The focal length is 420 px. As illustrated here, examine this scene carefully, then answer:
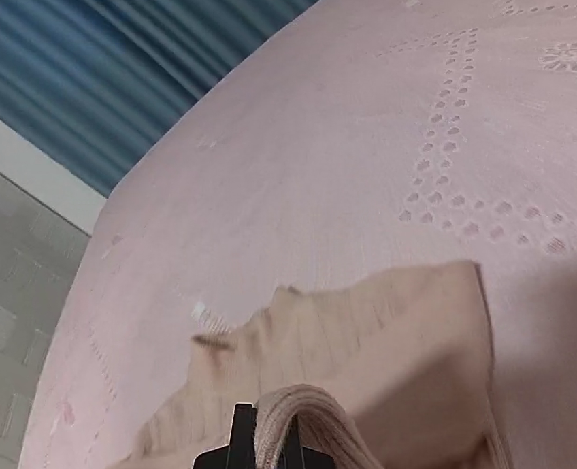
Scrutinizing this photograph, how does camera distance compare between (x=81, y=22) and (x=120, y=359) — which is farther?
(x=81, y=22)

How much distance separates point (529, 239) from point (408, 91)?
327 millimetres

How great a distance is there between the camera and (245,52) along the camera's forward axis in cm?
192.1

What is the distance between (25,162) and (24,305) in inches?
35.81

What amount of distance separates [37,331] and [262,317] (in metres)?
1.84

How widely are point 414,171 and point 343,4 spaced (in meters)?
0.92

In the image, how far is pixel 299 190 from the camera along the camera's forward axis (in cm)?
57.2

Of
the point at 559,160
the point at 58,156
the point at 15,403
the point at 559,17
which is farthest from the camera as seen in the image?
the point at 58,156

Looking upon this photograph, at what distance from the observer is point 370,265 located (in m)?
0.39

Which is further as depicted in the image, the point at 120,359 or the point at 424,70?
the point at 120,359

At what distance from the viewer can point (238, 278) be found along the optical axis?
535mm

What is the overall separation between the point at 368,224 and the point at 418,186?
67 millimetres

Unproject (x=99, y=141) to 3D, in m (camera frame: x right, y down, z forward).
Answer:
(-0.999, -0.537, 2.079)

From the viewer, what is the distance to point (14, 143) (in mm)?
2062

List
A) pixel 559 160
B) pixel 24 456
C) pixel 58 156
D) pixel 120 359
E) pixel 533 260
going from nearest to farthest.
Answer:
pixel 533 260 < pixel 559 160 < pixel 120 359 < pixel 24 456 < pixel 58 156

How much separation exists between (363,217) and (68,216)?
8.057ft

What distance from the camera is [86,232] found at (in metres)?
2.50

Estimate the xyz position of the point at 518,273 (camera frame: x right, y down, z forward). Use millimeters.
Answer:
(172, 22, 280)

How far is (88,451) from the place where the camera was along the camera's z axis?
0.53 metres

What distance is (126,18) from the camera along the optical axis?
1714mm

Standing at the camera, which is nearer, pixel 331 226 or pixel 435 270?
pixel 435 270

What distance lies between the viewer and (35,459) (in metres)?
0.66

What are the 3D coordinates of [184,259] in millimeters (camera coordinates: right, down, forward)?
(-175, 40, 691)
